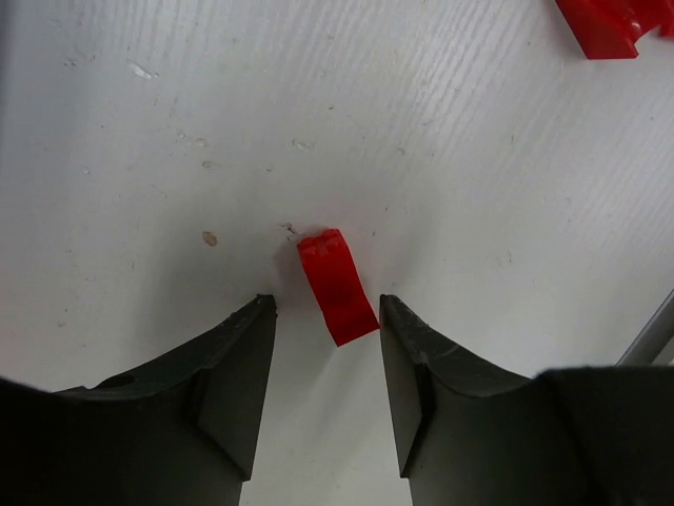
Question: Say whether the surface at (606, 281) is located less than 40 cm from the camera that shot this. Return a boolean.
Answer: True

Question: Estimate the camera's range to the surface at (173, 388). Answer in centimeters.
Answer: 6.7

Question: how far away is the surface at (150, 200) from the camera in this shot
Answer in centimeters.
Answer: 12.7

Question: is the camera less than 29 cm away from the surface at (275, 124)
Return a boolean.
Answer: True

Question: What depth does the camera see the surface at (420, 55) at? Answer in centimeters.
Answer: 12.6

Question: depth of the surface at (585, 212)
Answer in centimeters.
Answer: 16.4

